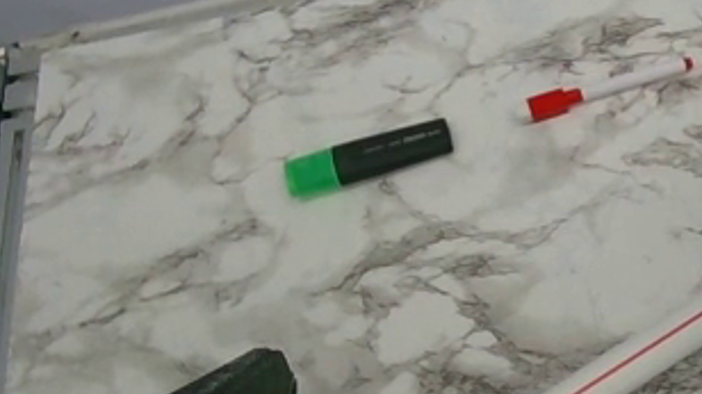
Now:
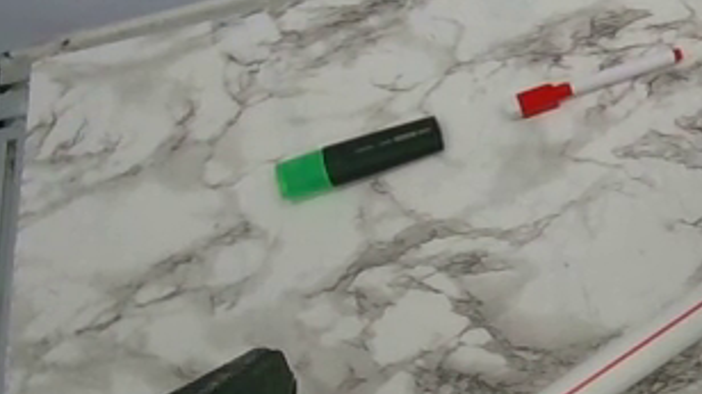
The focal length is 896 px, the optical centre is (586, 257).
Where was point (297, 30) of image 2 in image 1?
[308, 29]
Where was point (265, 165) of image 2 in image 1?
[274, 162]
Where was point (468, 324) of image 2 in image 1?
[473, 326]
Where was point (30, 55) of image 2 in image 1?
[40, 46]
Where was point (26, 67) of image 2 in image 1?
[35, 58]
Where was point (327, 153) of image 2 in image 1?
[335, 152]
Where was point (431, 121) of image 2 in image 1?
[441, 123]
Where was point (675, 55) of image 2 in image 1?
[686, 64]
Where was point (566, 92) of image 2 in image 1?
[576, 97]
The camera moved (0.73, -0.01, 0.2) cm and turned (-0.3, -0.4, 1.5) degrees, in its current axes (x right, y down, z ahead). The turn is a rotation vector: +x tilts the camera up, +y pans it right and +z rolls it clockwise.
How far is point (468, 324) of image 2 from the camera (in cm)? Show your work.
Same point in image 1: (473, 326)
Lens distortion: small
Without the rotation = (473, 326) rotated by (0.3, 0.4, -1.5) degrees = (481, 324)
Parallax in x = 481 - 468 = 13 px
Pixels from centre = 481 - 586 = -105 px
Depth = (focal length × move right - pixels from centre × move ahead) / parallax = (896 × 0.73 - (-105) × 0.2) / 13 = (654.08 - (-21)) / 13 = 675.08 / 13 = 51.9 cm
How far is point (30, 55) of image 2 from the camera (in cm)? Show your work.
Same point in image 1: (40, 46)
Lens distortion: too large to triangulate
Depth by eye ≈ 63.9 cm
